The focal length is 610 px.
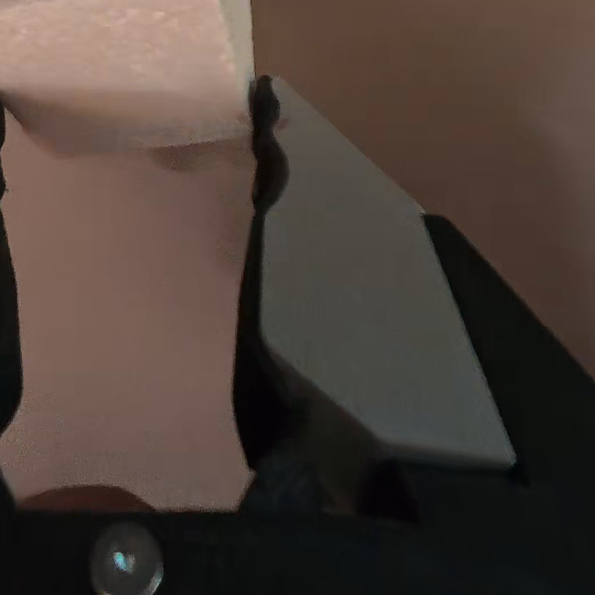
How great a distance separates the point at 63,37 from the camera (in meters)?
0.09

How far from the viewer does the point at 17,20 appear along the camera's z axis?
3.50 inches

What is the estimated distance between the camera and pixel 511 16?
0.19 metres

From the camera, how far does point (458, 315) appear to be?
3.42 inches

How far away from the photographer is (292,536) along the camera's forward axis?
0.06 metres

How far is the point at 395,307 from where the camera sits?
85 millimetres

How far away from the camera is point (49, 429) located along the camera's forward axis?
0.28 meters

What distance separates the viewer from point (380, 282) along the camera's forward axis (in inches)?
3.46
